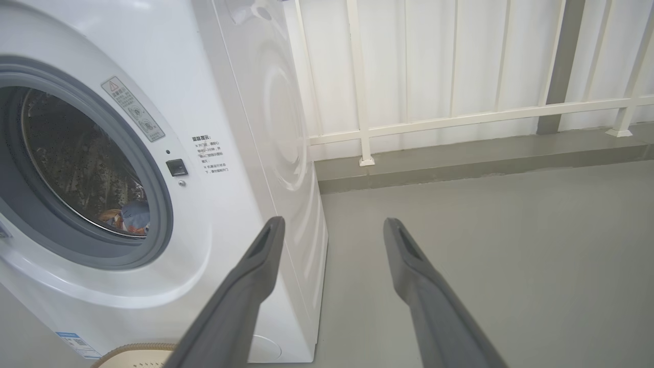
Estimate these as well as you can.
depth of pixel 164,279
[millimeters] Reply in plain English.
Its depth is about 447 millimeters.
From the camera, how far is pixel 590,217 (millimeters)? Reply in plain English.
It's roughly 772 millimeters from the lens.
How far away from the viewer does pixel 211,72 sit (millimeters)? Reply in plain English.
Close to 255 millimeters.
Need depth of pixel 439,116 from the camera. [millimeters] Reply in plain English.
It's 1184 millimeters away.
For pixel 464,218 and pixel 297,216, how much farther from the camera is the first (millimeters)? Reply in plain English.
Looks like 382 millimeters.
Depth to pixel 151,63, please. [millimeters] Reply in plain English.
It's 252 millimeters away.
